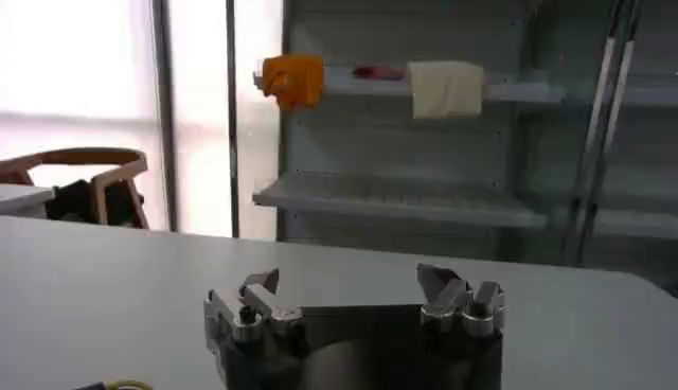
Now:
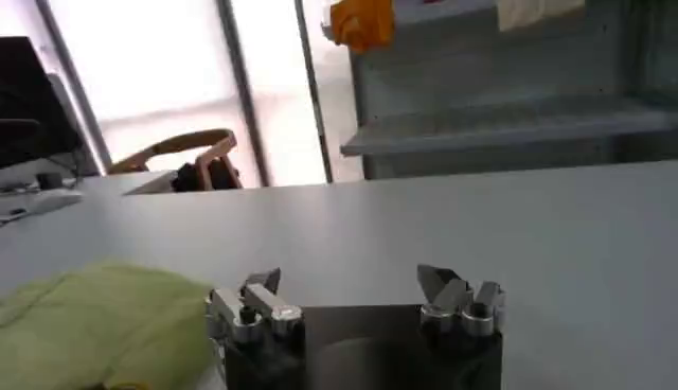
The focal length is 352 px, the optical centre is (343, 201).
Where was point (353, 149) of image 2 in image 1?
[266, 199]
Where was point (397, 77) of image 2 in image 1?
[322, 137]
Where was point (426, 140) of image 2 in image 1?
[337, 203]
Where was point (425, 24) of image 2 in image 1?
[353, 95]
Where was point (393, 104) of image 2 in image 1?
[314, 161]
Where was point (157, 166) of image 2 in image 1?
[43, 180]
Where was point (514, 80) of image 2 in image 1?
[425, 160]
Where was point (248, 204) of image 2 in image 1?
[121, 248]
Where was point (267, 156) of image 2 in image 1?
[178, 187]
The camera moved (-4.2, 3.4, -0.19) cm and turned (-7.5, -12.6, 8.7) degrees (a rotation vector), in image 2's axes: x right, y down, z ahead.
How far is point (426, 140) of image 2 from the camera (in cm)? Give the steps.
In image 1: (337, 203)
Lens distortion: small
Corrected for the turn = (337, 203) rotated by (7.5, 12.6, -8.7) degrees = (412, 151)
Disparity in x = 412 − 426 = -14 px
Pixels from centre = 412 − 343 = 69 px
Depth = (focal length × move right − pixels from centre × move ahead) ÷ disparity = (352 × (-4.2) − 69 × (-0.19)) ÷ (-14) = (-1478.4 − (-13.11)) ÷ (-14) = -1465.29 ÷ (-14) = 104.7 cm
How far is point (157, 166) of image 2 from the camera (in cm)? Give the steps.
In image 1: (43, 180)
Lens distortion: small
Corrected for the turn = (43, 180) rotated by (7.5, 12.6, -8.7) degrees = (152, 174)
Disparity in y = 174 − 166 = 8 px, too small to triangulate
Depth ≈ 206.7 cm
